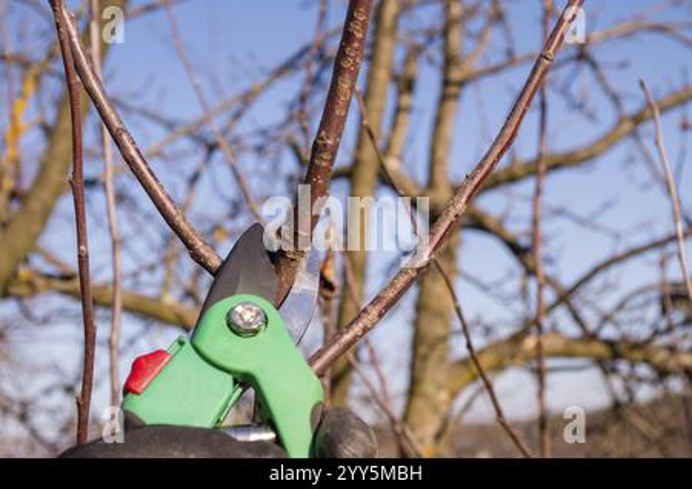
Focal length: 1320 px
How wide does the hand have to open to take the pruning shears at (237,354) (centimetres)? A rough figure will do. roughly 6 cm
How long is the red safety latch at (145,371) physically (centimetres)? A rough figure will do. Best guess, 2 cm.
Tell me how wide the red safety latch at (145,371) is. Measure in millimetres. Roughly 10 mm.
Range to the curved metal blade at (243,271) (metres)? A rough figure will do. The curved metal blade at (243,271) sits about 0.55 m away.
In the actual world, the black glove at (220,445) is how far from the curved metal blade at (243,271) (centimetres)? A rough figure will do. Estimated: 10 cm.
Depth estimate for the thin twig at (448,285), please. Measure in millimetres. 748 mm.
